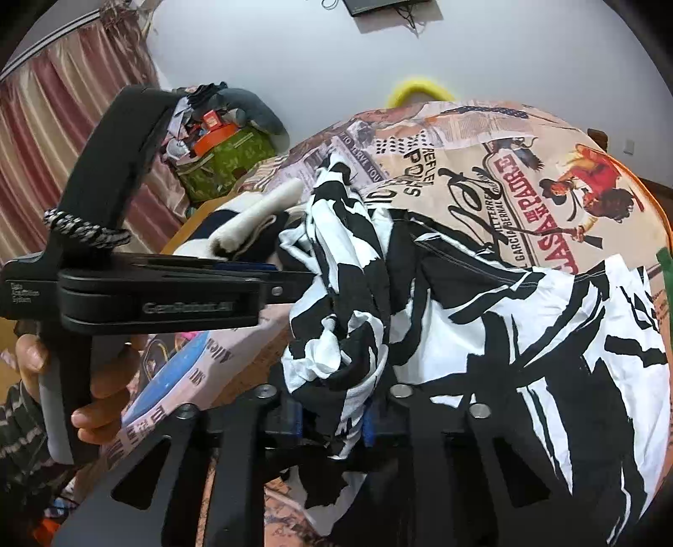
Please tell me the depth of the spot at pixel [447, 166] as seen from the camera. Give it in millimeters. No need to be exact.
Approx. 390 mm
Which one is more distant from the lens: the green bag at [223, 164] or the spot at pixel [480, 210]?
The green bag at [223, 164]
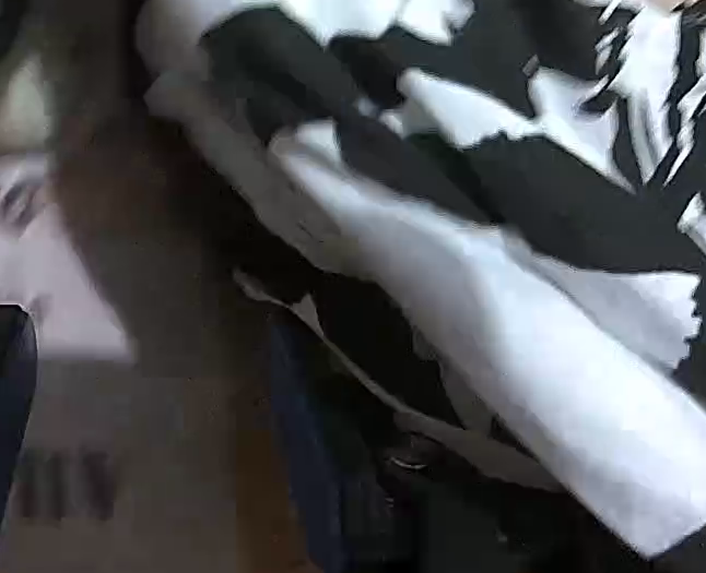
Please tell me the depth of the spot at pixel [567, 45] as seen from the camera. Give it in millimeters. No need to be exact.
Approx. 227 mm
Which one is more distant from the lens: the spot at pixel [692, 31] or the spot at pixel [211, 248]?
The spot at pixel [692, 31]
